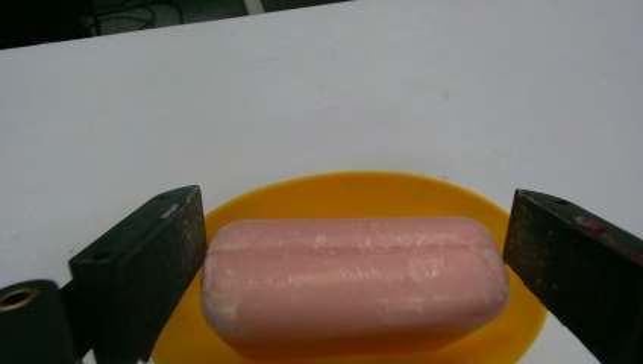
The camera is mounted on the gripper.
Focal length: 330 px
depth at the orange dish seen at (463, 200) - 12.2 cm
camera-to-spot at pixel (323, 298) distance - 7.7 cm
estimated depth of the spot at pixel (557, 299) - 7.5 cm
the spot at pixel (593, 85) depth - 24.2 cm
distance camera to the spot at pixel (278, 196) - 11.8 cm
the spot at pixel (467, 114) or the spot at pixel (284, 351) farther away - the spot at pixel (467, 114)
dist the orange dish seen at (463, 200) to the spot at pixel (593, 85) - 20.7 cm
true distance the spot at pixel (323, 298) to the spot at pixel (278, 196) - 5.0 cm
